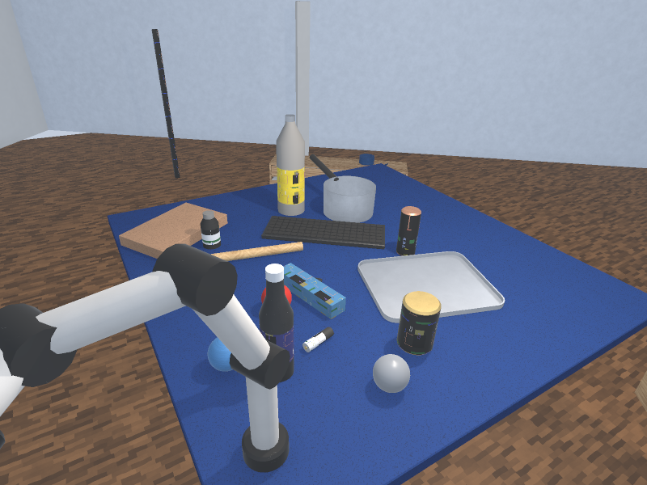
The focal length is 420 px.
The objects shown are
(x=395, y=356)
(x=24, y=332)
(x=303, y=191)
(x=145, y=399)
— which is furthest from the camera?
(x=145, y=399)

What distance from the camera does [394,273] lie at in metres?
1.097

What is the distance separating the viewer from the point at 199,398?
2.446 feet

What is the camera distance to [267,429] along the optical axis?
60.3 centimetres

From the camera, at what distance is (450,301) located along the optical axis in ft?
3.279

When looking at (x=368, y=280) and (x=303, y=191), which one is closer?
(x=368, y=280)

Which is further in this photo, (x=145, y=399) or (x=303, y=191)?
(x=145, y=399)

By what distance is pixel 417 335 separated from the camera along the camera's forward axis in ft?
2.692

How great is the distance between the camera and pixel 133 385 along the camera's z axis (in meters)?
1.692

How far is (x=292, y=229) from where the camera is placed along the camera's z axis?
1265 millimetres

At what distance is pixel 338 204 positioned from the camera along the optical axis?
4.328ft

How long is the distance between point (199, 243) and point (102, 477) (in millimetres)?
853

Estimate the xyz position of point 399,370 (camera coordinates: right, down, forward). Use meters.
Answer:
(0.131, 0.222, 0.734)

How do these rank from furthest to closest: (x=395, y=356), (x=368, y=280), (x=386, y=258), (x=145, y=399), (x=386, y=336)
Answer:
(x=145, y=399), (x=386, y=258), (x=368, y=280), (x=386, y=336), (x=395, y=356)

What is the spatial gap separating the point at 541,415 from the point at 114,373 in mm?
1703

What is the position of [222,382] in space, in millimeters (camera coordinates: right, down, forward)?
(-186, 257, 776)

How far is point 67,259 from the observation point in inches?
97.34

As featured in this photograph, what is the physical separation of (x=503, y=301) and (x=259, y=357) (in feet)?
2.246

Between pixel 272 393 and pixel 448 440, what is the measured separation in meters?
0.315

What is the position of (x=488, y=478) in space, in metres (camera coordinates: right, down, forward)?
(0.544, 0.780, 1.402)

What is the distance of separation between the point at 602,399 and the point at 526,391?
123.4 cm

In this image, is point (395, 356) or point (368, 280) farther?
point (368, 280)

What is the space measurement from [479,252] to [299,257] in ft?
1.683
